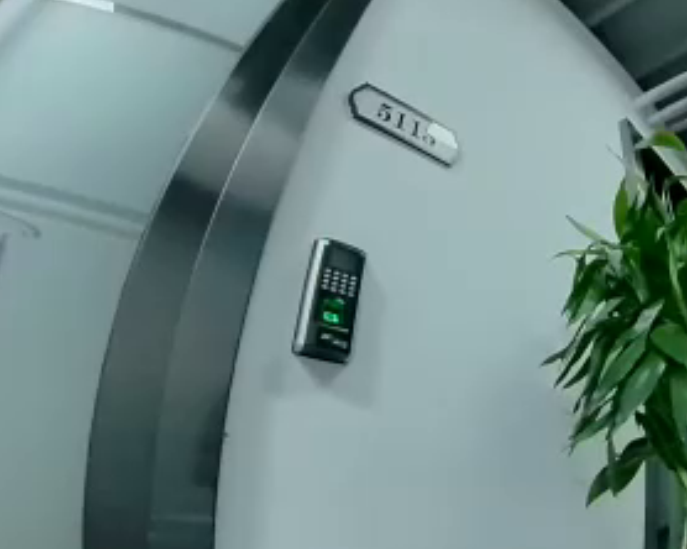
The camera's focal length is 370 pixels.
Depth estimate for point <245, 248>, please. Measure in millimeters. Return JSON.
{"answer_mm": 577}
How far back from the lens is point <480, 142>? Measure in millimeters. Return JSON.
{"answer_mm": 901}
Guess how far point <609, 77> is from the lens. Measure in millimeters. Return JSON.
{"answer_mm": 1495}
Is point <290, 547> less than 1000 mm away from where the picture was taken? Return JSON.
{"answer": true}
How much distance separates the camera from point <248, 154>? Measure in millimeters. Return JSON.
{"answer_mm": 635}
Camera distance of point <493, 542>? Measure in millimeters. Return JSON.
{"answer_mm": 525}
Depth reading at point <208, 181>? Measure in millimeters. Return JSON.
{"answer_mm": 630}
